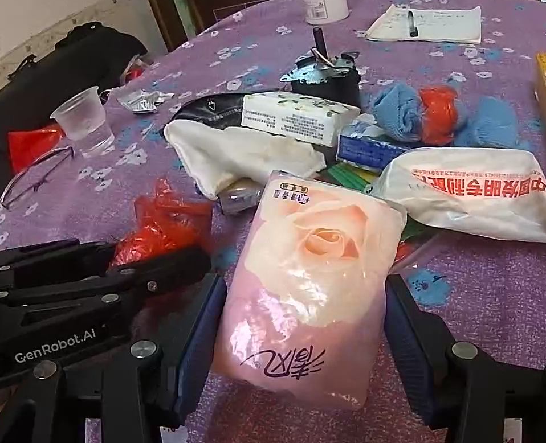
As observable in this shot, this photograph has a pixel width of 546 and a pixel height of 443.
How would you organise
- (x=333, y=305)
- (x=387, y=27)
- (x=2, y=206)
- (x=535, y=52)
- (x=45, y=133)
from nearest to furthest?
(x=333, y=305), (x=535, y=52), (x=2, y=206), (x=387, y=27), (x=45, y=133)

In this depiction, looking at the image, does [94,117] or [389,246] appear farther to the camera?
[94,117]

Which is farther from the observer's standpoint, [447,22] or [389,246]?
[447,22]

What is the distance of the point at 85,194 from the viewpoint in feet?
1.129

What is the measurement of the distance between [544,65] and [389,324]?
30.5 centimetres

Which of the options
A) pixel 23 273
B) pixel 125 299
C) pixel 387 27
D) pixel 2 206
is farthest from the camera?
pixel 387 27

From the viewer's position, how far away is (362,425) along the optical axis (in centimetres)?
12.7

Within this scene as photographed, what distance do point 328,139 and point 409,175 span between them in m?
0.078

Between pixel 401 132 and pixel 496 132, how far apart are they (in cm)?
6.1

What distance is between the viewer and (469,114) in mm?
186

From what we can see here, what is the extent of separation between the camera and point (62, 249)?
0.180 metres

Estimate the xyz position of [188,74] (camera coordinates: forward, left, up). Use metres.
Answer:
(0.540, 0.145, 0.242)

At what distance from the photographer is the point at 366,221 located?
0.115 meters

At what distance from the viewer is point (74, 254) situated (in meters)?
0.180

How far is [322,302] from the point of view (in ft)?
0.341

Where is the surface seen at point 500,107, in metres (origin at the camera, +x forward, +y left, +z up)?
(0.172, -0.138, 0.067)

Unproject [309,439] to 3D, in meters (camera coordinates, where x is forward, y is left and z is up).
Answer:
(0.129, -0.014, -0.094)

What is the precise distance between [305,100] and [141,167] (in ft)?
0.652

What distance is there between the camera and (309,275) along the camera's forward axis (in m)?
0.108

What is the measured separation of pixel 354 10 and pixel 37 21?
57.60 inches

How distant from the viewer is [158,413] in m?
0.069

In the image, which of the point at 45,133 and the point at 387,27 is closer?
the point at 387,27

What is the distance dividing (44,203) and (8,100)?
107.6 cm
